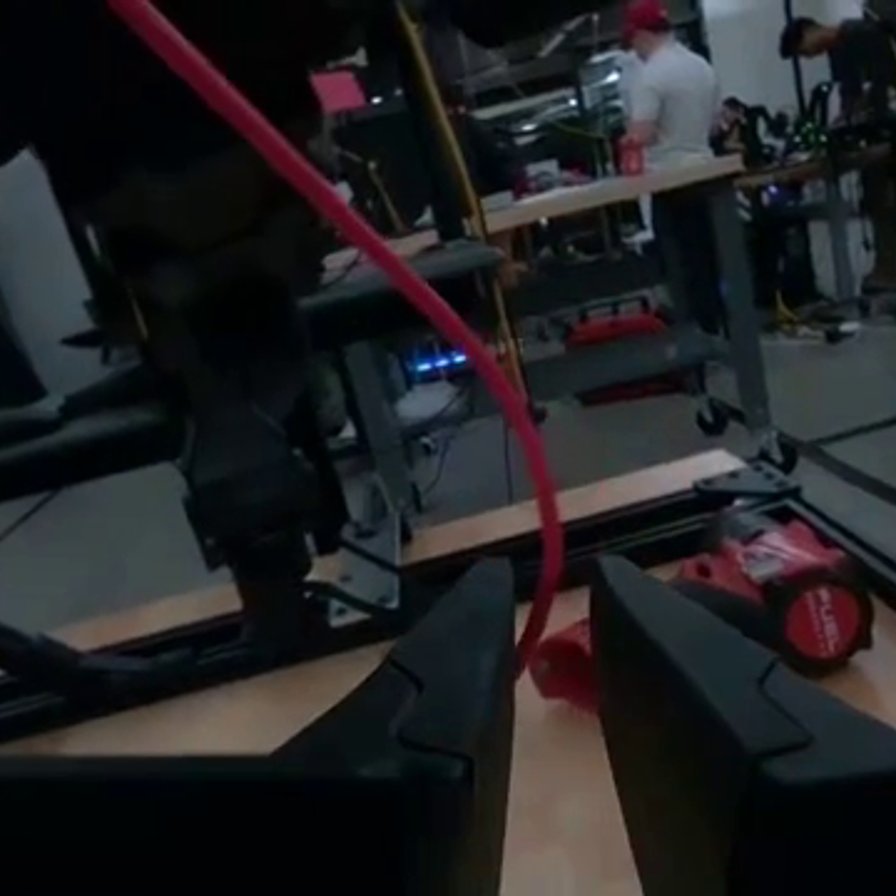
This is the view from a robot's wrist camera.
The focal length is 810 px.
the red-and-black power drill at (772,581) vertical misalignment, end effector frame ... down by 5.7 in
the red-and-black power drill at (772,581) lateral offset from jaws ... right by 5.4 in
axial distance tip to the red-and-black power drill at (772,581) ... 10.2 in
